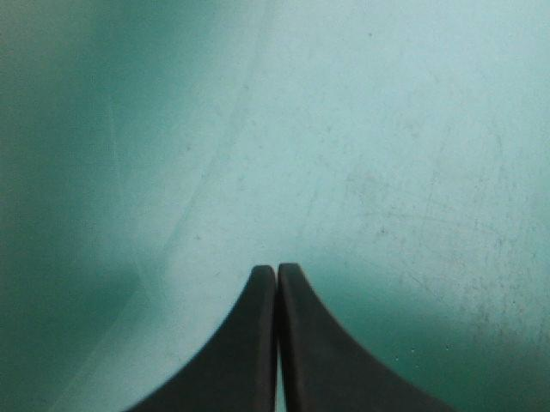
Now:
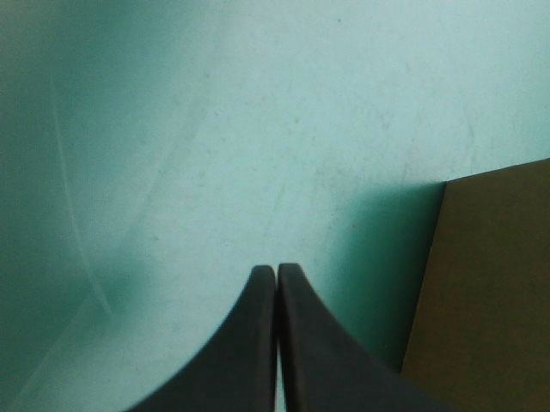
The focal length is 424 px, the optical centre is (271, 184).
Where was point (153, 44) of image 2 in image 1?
[198, 58]
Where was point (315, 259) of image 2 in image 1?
[345, 262]
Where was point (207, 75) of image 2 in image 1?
[246, 87]
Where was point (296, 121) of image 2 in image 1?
[328, 130]
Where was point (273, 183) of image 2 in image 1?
[306, 188]
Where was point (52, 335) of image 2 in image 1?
[105, 324]
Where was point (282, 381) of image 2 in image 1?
on the gripper
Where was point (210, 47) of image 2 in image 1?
[249, 60]
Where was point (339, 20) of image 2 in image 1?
[369, 34]
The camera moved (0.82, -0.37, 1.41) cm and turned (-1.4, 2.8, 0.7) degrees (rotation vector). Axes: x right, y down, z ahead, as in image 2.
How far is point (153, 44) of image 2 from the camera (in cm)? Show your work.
Match in image 1: (198, 58)
Lens distortion: small
Without the rotation = (198, 58) rotated by (1.4, -2.8, -0.7) degrees = (174, 46)
Disparity in x = 174 - 153 = 21 px
Pixels from centre = 174 - 271 = -97 px
Depth = (focal length * move right - pixels from centre * move ahead) / disparity = (424 * 0.82 - (-97) * 1.41) / 21 = (347.68 - (-136.77)) / 21 = 484.45 / 21 = 23.1 cm
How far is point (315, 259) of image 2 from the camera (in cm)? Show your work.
Match in image 1: (345, 262)
Lens distortion: small
Without the rotation = (345, 262) rotated by (1.4, -2.8, -0.7) degrees = (324, 250)
Disparity in x = 324 - 315 = 9 px, too small to triangulate
Depth by eye: about 26.9 cm
